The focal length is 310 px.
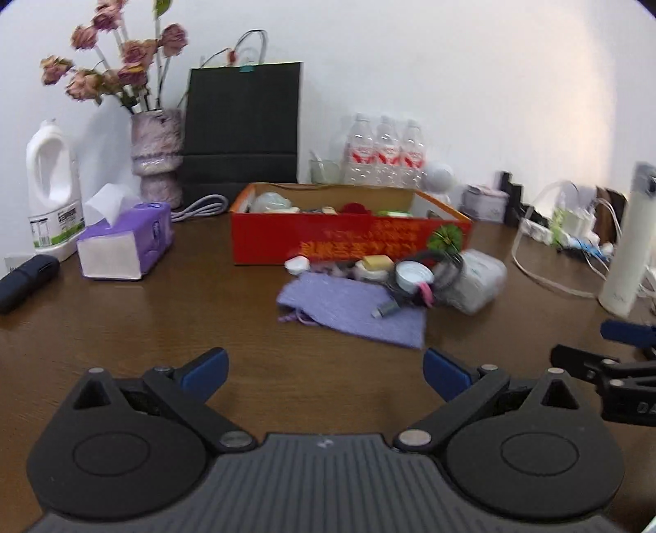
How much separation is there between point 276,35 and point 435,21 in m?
0.41

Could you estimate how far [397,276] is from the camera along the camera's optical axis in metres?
0.34

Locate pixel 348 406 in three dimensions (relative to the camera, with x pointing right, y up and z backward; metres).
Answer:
(0.015, -0.092, -0.200)

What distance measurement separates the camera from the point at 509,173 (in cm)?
72.2

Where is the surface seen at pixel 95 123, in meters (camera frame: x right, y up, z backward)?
(-0.653, 0.427, -0.602)

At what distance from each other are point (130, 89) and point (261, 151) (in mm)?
361

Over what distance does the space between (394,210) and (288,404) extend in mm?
492

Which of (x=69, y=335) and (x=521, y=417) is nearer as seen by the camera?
(x=521, y=417)

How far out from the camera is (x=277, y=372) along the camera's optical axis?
227 mm

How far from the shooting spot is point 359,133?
2.178 ft

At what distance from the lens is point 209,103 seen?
537mm

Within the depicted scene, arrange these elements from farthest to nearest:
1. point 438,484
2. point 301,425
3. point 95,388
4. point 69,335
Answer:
point 69,335, point 301,425, point 95,388, point 438,484

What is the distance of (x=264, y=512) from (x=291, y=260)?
1.153 feet

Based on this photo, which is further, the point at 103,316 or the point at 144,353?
the point at 103,316

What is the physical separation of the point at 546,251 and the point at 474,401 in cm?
65.4

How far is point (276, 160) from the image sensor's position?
0.60 meters

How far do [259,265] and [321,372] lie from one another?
0.663 feet

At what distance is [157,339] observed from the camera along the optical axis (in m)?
0.24

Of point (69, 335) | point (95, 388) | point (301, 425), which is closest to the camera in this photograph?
point (95, 388)

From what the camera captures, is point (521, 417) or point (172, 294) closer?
point (521, 417)

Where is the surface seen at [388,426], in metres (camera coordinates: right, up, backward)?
(0.041, -0.101, -0.184)

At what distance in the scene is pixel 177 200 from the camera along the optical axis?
2.092 feet

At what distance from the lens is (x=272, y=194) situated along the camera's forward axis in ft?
1.68
